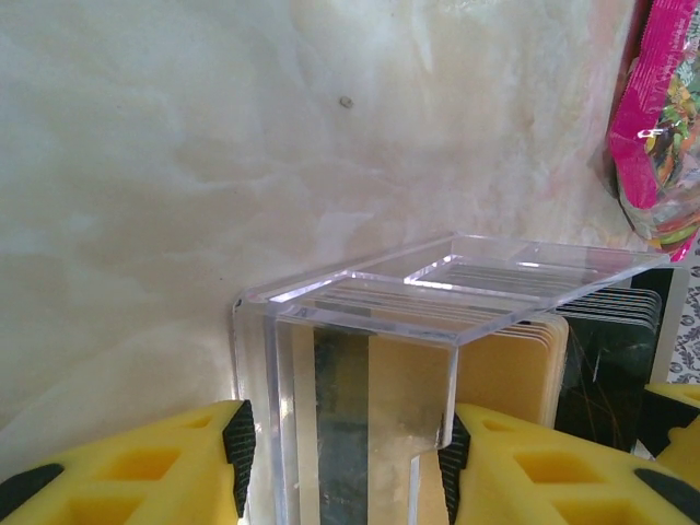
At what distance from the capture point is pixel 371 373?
0.088m

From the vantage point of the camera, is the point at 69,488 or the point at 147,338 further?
the point at 147,338

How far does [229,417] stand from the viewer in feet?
0.266

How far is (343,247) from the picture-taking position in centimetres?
11.9

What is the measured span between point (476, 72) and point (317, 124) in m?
0.079

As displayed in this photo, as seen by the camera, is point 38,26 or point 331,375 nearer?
point 38,26

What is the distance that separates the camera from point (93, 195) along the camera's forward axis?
2.86 inches

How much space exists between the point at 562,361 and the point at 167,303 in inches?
3.37

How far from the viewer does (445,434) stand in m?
0.085

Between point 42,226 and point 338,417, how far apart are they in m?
0.067

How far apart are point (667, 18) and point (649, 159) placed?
0.281 ft

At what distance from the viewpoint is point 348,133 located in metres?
0.113

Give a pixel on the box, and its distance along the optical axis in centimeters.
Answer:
(438, 284), 11.5 centimeters

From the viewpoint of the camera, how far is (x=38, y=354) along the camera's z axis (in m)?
0.071

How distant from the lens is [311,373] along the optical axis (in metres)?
0.097

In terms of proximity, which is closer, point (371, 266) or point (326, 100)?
point (326, 100)

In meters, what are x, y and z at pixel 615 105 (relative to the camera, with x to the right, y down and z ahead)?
(0.180, -0.106, 0.281)

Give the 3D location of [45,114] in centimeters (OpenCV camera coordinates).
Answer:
(-4.6, -2.3, 6.6)
